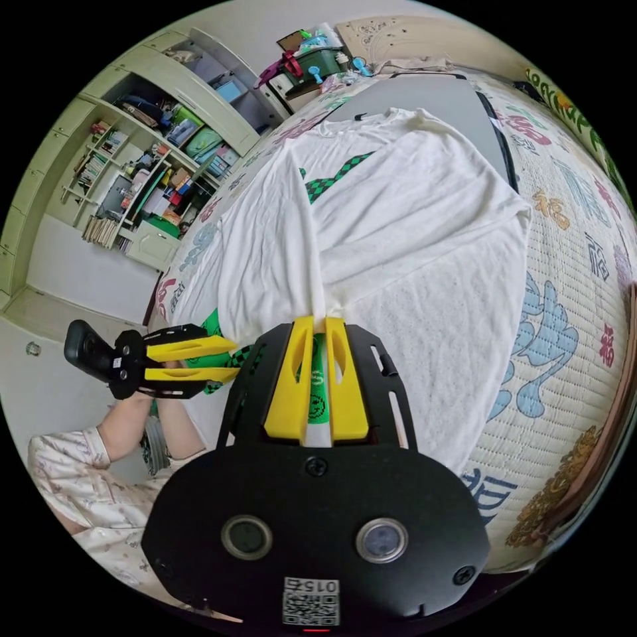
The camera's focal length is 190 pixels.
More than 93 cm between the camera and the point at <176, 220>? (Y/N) Y
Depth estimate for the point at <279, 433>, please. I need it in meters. About 0.059 m
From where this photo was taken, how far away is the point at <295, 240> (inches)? About 10.2 in
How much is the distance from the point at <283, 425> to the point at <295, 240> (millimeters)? About 254 mm
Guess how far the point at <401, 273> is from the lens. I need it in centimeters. About 18.5 cm
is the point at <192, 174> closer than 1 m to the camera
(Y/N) N
